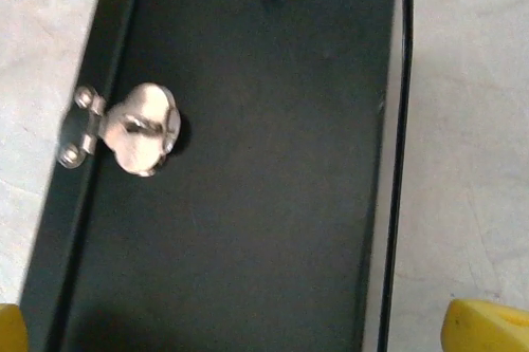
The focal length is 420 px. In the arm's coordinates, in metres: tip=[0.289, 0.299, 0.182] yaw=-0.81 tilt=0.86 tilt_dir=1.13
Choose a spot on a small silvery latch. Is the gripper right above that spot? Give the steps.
Small silvery latch: at (140, 128)
Going straight down, the gripper lands at: (232, 324)
Gap right in the picture ≈ -0.018 m
Gap up in the picture ≈ 0.046 m
Picture right, in the arm's axes = (cos(yaw), sin(yaw)) = (cos(-0.81), sin(-0.81)) = (0.689, -0.724)
Picture up, in the arm's axes = (-sin(yaw), cos(yaw)) = (0.724, 0.689)
Move = gap right × picture right + gap up × picture up = -0.018 × (0.689, -0.724) + 0.046 × (0.724, 0.689) = (0.021, 0.045) m
Goal = tip + move = (0.289, 0.299) + (0.021, 0.045) = (0.310, 0.344) m
Length of the move = √(0.021² + 0.045²) = 0.050 m
Lined up (within 0.02 m)? 0.050 ≥ 0.02, so no
